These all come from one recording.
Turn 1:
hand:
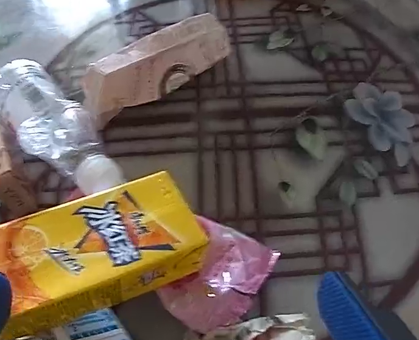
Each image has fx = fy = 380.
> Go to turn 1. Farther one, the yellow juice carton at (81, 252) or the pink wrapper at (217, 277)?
The farther one is the pink wrapper.
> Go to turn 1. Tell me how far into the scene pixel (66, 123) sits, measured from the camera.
Roughly 28.7 cm.
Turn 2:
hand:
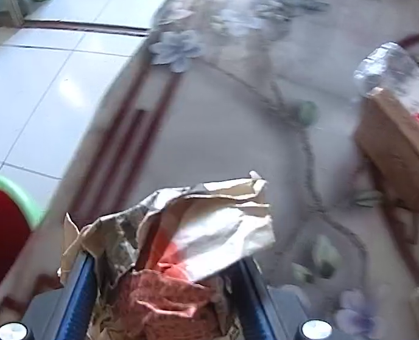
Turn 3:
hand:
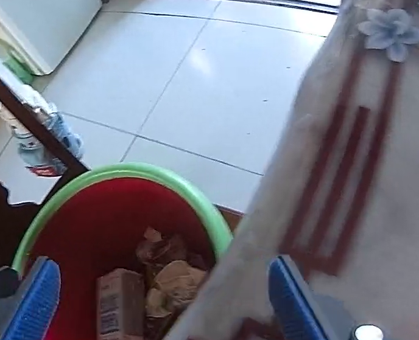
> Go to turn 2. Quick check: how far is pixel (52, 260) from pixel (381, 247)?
25.6 cm
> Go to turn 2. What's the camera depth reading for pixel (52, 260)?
Roughly 26.1 cm from the viewpoint.
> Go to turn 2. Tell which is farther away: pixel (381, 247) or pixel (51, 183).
Pixel (51, 183) is further away.
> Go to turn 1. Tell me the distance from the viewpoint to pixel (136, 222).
Roughly 19.9 cm from the viewpoint.
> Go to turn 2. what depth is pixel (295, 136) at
That's 32.4 cm.
